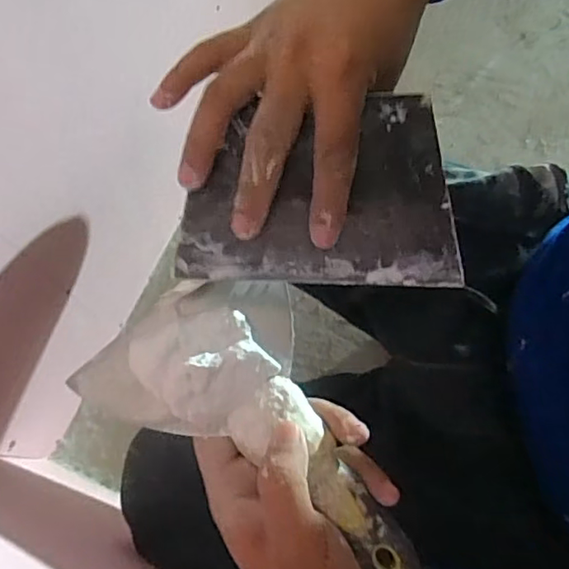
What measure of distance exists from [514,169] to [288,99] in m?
0.325

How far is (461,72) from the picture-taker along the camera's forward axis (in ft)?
3.354

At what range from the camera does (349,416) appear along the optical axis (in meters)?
0.316

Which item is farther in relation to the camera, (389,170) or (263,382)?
(263,382)

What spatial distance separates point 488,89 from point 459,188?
599 mm

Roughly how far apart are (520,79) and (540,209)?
2.065 feet

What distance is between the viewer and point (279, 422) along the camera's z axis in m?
0.304

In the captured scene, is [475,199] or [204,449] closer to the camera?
[204,449]

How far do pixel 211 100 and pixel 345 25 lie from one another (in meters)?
0.073

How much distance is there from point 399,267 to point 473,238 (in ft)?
0.733

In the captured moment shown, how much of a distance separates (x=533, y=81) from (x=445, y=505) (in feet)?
2.882

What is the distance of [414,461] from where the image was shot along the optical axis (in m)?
0.423

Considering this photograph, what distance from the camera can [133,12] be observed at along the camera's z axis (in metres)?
0.658

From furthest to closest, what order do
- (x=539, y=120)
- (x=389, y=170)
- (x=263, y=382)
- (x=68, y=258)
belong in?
1. (x=539, y=120)
2. (x=68, y=258)
3. (x=263, y=382)
4. (x=389, y=170)

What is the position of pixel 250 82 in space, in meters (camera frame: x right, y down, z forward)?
(-0.017, -0.099, 0.270)

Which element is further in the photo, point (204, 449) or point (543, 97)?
point (543, 97)

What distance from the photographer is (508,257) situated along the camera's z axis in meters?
0.481

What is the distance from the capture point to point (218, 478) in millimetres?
311

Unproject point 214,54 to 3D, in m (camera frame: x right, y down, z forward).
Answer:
(-0.037, -0.120, 0.288)

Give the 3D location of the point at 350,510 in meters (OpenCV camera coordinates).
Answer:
(0.032, 0.110, 0.297)

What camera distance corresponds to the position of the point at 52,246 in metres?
0.591

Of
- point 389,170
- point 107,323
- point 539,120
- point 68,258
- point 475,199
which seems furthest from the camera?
point 539,120

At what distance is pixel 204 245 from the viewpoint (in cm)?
30.4
